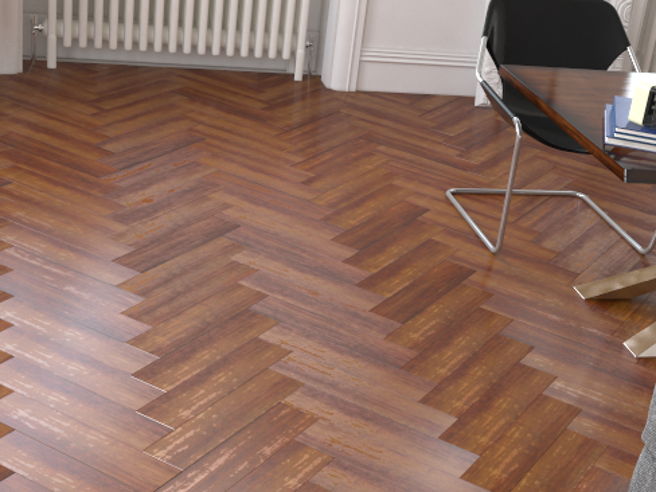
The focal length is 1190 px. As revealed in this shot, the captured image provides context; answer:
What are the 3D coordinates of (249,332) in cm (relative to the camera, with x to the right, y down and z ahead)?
(-25, 27, 375)

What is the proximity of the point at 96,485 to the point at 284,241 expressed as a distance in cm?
166

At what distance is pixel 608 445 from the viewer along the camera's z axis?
11.1 feet

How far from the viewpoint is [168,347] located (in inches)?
142

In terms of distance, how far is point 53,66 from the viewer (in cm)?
601

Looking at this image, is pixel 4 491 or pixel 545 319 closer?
pixel 4 491

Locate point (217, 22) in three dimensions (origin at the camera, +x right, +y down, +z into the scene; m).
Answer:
(-0.56, -1.13, 6.10)

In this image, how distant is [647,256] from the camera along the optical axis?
4.69 meters

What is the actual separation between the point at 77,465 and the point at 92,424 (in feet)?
0.63

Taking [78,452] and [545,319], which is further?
[545,319]

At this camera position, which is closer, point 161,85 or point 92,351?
point 92,351

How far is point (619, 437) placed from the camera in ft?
11.2

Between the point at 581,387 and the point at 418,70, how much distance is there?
3.01 meters

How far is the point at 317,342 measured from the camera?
12.3 ft

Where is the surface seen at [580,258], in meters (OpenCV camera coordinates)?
(0.98, 0.05, 4.59)

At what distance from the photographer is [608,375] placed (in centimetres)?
375

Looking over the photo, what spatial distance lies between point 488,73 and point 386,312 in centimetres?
258

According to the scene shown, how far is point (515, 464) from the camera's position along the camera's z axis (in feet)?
10.6

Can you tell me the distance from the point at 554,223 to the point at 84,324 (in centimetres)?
210

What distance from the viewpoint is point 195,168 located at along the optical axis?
4987 millimetres

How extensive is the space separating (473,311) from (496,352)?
288 millimetres

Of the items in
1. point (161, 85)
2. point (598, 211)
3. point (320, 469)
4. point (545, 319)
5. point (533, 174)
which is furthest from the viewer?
point (161, 85)

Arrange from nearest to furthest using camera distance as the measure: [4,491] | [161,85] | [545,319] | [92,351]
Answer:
1. [4,491]
2. [92,351]
3. [545,319]
4. [161,85]
